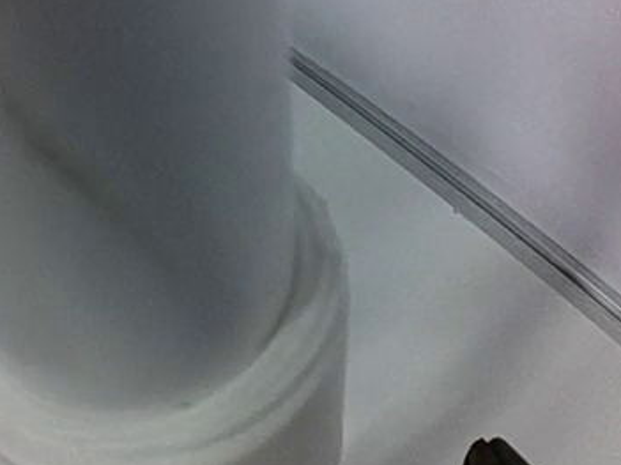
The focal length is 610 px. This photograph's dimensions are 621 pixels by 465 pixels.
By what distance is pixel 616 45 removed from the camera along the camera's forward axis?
335 millimetres

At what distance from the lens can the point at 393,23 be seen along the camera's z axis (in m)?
0.493

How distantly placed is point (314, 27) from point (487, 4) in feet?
0.735

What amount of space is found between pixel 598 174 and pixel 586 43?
0.317 ft

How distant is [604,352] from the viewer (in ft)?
1.282

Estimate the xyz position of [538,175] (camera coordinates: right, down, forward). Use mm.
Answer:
(177, -41, 450)

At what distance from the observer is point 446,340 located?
403mm

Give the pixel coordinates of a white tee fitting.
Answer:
(172, 449)

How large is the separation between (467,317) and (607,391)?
0.368ft

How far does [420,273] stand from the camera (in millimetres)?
437

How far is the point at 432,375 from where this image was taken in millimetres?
386

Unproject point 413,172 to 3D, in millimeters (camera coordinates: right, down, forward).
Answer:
(86, -49, 502)

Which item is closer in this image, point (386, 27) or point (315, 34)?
point (386, 27)

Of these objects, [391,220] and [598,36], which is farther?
[391,220]

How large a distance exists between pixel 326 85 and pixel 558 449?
39.9cm

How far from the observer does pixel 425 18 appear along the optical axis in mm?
462

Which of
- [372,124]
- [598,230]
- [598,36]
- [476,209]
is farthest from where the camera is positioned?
[372,124]

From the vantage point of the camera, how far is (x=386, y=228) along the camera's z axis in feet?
1.519
